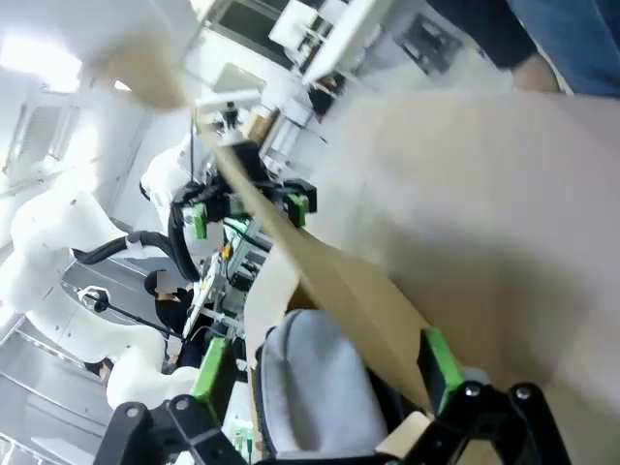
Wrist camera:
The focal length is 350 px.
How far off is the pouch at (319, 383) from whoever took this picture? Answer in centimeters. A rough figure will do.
28 cm
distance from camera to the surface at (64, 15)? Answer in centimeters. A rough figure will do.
163 cm
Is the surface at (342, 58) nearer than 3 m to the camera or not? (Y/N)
Y
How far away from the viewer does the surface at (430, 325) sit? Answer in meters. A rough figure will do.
0.29 m
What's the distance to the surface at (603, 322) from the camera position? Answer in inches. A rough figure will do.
6 in
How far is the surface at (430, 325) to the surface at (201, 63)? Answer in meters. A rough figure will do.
5.80 m
